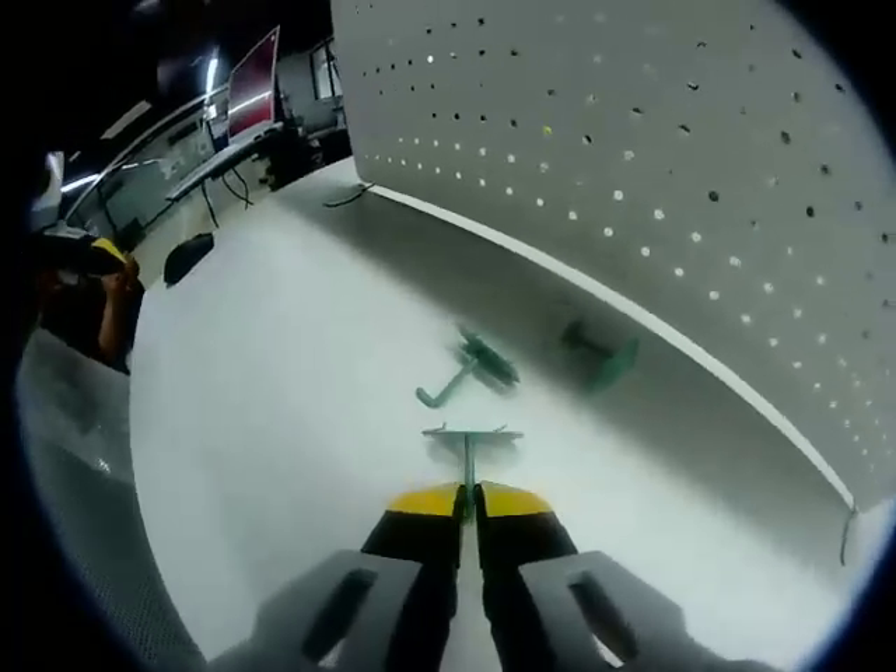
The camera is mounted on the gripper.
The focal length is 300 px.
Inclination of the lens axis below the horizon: 51°
